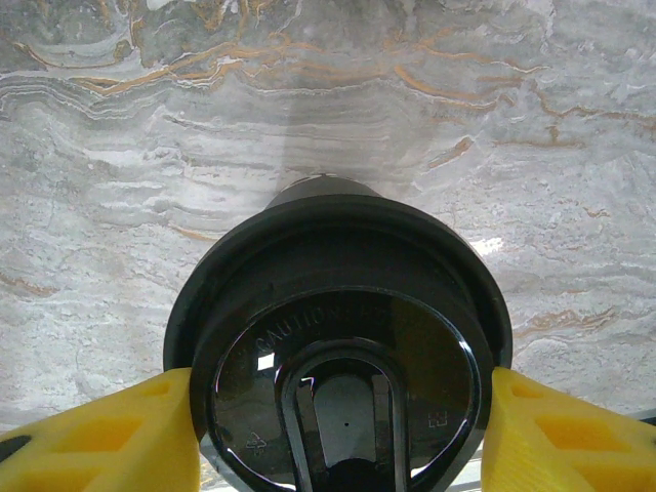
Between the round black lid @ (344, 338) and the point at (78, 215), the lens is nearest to the round black lid @ (344, 338).
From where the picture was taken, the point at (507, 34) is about 18 cm away.
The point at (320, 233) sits 9 cm from the camera.
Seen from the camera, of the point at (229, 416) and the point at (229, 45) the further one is the point at (229, 45).
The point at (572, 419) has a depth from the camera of 7 cm.
